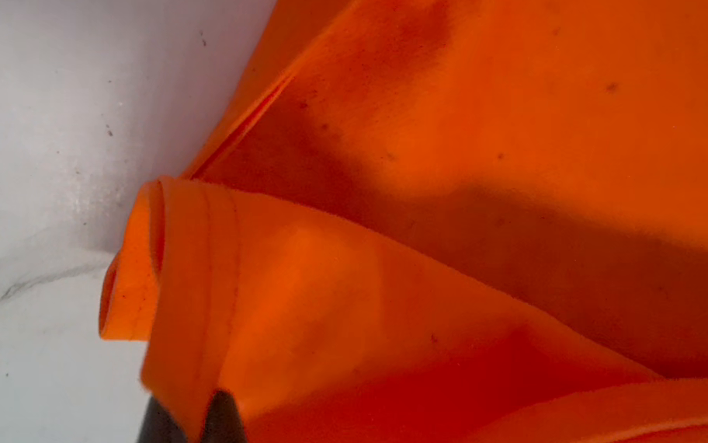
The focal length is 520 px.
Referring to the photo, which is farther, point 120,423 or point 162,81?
point 120,423

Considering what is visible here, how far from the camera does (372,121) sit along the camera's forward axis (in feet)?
0.487

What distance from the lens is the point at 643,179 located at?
177mm

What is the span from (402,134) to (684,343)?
0.388ft

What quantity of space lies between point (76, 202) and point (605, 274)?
16.3 cm

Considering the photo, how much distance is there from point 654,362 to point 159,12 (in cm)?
18.8

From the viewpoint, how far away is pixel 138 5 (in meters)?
0.126

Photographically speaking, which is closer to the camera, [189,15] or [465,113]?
[189,15]

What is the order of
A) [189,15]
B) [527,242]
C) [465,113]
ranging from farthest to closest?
[527,242]
[465,113]
[189,15]

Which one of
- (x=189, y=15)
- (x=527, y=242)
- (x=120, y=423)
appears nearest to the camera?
(x=189, y=15)

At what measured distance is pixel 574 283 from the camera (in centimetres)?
18.9

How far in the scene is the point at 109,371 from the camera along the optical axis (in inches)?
7.34

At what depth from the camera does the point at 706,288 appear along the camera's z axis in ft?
0.663

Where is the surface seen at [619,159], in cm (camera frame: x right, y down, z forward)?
(7.0, -1.8, 17.1)

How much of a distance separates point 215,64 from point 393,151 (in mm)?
54

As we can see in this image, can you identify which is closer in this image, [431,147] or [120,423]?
[431,147]

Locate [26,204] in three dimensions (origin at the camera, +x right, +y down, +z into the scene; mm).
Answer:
(-102, -3, 146)

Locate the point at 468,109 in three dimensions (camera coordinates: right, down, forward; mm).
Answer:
(29, -29, 152)

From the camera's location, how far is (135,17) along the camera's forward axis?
0.418ft

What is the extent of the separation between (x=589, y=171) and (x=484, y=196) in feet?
0.094

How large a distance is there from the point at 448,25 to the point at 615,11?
0.139 ft

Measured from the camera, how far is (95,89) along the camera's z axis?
5.28 inches

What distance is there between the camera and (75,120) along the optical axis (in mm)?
137
